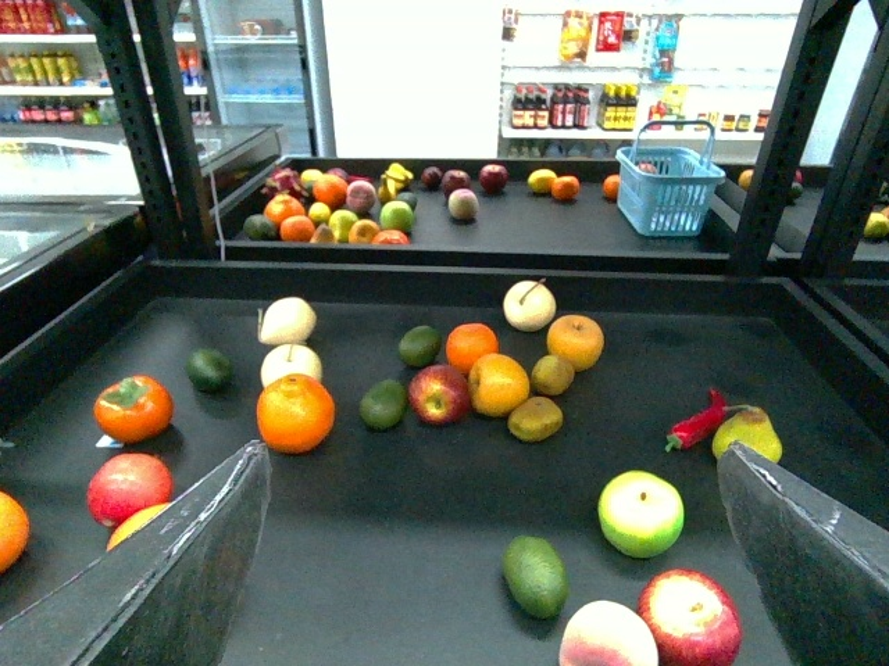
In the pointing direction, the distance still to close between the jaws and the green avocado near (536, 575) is 24.8 cm.
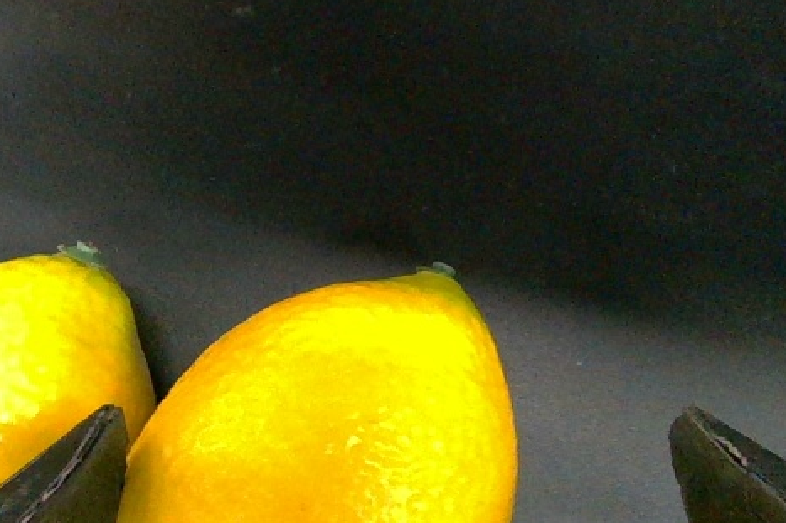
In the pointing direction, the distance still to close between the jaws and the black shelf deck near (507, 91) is 7.5 cm.
